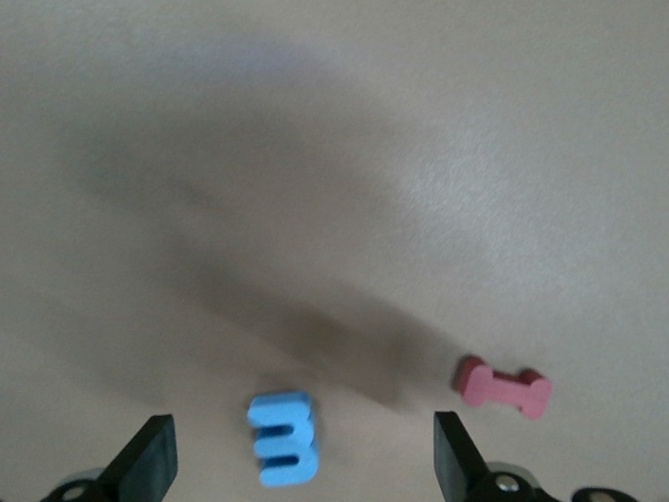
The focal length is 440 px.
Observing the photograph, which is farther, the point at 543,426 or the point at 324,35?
the point at 543,426

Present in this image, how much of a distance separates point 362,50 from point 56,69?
102 millimetres

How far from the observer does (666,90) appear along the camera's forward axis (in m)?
0.145

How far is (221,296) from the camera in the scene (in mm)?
162

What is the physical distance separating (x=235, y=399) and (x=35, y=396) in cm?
8.0

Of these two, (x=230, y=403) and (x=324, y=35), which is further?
(x=230, y=403)

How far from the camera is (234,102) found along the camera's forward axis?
0.485 feet

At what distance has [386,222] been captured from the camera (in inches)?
6.11

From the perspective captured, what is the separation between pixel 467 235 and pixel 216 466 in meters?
0.136

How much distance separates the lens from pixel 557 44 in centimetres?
14.2

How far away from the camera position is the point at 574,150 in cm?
14.9

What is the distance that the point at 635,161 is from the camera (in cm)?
15.0

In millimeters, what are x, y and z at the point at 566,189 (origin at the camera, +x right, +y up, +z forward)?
(81, 21, 152)

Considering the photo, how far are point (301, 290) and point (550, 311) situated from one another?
0.304 ft

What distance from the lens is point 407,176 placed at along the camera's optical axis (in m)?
0.152

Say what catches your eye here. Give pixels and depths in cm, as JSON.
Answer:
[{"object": "small dark red letter", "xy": [502, 388], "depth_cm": 16.1}]

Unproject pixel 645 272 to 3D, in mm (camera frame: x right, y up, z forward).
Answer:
(113, -8, 158)
